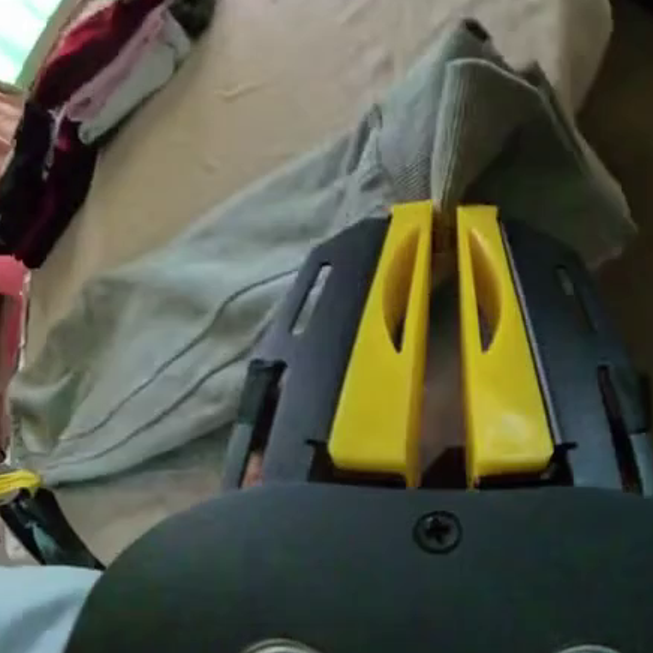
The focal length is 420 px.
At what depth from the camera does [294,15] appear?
45.6cm

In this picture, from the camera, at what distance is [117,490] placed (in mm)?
534

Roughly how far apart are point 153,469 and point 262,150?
14.78 inches

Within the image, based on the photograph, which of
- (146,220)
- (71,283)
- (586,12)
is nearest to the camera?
(586,12)

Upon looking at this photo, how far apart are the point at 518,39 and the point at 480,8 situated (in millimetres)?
62

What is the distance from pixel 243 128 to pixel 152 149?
277mm

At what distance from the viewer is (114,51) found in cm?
65.8

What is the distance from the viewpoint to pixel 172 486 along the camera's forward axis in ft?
1.456

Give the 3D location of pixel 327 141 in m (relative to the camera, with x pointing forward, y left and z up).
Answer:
(0.355, 0.004, 0.164)

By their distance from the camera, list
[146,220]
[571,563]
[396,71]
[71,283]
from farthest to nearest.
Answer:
[71,283] > [146,220] > [396,71] > [571,563]

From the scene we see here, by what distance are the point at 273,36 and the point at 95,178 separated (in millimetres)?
594

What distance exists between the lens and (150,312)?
486 mm

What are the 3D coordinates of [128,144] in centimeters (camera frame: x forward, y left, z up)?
(75.0, 41.1, 32.7)

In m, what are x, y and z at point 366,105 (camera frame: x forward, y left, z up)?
(0.335, -0.029, 0.193)

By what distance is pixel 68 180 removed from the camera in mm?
856

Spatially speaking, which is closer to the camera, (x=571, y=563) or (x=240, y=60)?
(x=571, y=563)

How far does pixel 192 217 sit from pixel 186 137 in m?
0.160

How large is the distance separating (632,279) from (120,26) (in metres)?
1.272

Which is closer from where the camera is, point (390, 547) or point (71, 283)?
point (390, 547)

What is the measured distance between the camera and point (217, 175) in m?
0.480

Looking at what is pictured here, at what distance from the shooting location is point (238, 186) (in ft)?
1.457

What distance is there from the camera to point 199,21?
25.13 inches

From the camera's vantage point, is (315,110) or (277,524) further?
(315,110)
